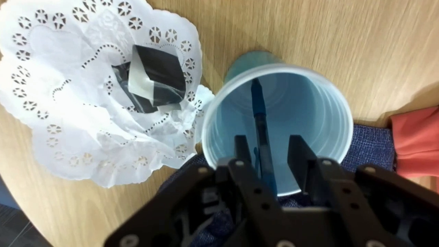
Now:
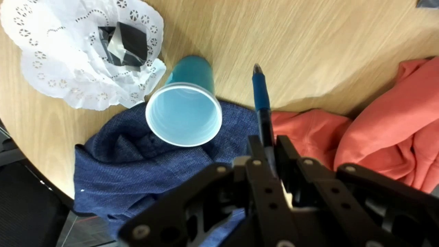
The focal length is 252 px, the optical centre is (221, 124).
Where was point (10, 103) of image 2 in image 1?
[38, 201]
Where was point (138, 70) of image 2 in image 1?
[178, 108]
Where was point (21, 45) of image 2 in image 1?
[29, 123]
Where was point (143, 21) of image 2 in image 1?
[170, 39]
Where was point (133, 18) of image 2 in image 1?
[154, 39]
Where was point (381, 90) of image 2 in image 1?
out of view
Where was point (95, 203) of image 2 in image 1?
out of view
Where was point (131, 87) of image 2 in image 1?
[174, 139]
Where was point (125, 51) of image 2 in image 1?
[153, 84]
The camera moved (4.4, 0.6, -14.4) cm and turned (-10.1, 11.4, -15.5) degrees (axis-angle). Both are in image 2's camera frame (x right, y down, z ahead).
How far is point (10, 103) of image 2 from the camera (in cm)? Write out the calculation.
Match in image 1: (38, 201)
Lens distortion: small
Corrected for the turn = (38, 201) rotated by (10.1, -11.4, 15.5) degrees = (-58, 98)
Shift in x = -58 - 10 = -68 px
Pixels from centre = -58 - 221 = -279 px
Depth = (focal length · move right - pixels from centre · move ahead) / shift = (252 · 4.4 - (-279) · (-14.4)) / (-68) = (1108.8 - 4017.6) / (-68) = -2908.8 / (-68) = 42.8 cm
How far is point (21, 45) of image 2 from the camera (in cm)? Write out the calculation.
Match in image 1: (29, 123)
Lens distortion: small
Corrected for the turn = (29, 123) rotated by (10.1, -11.4, 15.5) degrees = (-60, 1)
Shift in x = -60 - 21 = -81 px
Pixels from centre = -60 - 221 = -281 px
Depth = (focal length · move right - pixels from centre · move ahead) / shift = (252 · 4.4 - (-281) · (-14.4)) / (-81) = (1108.8 - 4046.4) / (-81) = -2937.6 / (-81) = 36.3 cm
